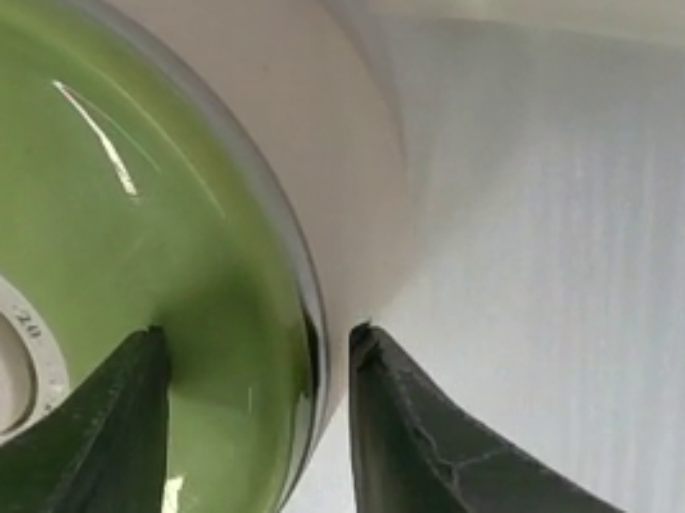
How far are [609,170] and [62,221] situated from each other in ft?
0.328

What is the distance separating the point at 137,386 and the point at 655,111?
4.30 inches

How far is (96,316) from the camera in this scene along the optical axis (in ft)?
0.484

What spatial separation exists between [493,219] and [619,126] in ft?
0.098

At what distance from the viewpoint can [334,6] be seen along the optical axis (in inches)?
7.39

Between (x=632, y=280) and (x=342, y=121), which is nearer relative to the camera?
(x=342, y=121)

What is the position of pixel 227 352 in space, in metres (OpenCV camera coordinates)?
(-0.017, 0.014, 0.142)

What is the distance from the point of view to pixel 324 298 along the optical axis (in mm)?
151

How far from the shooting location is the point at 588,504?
8.4cm

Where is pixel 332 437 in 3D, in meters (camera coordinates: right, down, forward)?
(-0.003, 0.042, 0.235)

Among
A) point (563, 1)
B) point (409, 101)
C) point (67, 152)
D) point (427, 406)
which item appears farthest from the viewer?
point (409, 101)

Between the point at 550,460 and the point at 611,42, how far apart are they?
0.091 metres

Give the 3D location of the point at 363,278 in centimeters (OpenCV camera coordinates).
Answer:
(0.3, 0.4, 17.5)

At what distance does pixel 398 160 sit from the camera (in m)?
0.194

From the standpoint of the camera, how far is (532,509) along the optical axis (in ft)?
0.270

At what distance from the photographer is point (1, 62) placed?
13.3 cm

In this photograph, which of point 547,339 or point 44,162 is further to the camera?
point 547,339

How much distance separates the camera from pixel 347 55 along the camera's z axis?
0.184m

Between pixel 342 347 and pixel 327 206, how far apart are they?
0.076ft

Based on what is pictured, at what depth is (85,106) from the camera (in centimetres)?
13.2

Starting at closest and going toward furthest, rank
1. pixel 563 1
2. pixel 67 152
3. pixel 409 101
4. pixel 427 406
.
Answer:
pixel 427 406, pixel 67 152, pixel 563 1, pixel 409 101

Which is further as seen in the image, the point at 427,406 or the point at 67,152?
the point at 67,152
